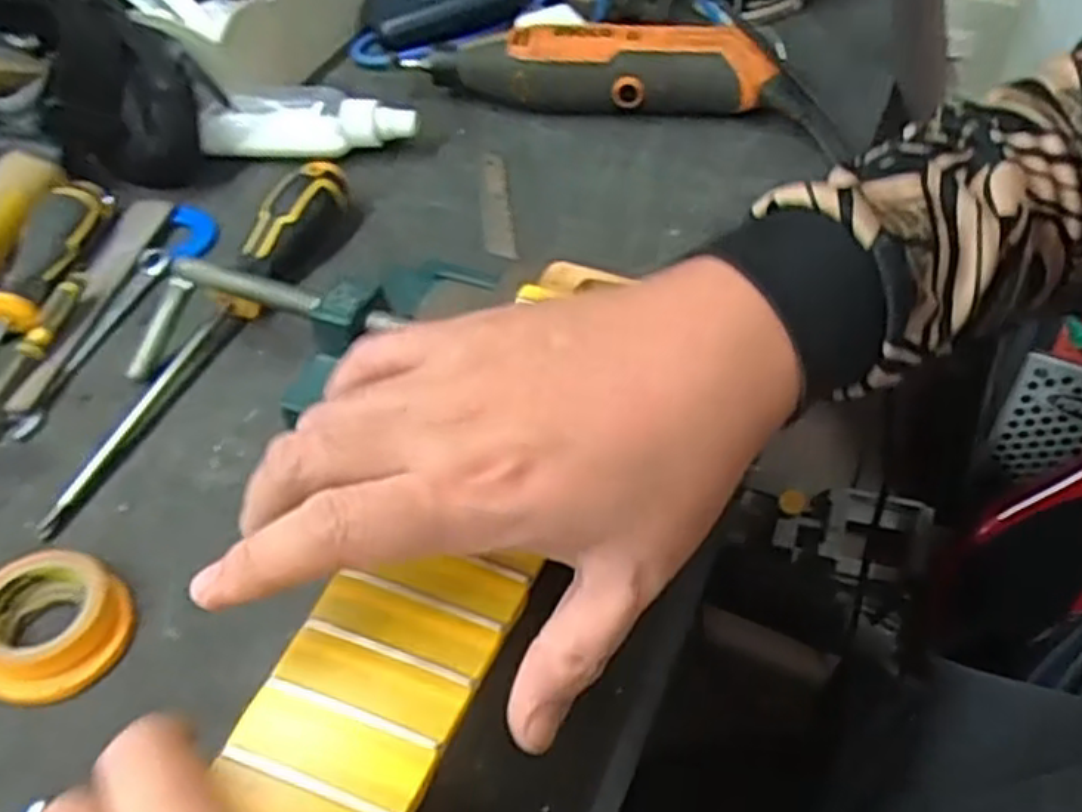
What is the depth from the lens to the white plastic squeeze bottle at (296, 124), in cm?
56.0
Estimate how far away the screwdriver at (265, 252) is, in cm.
45.7
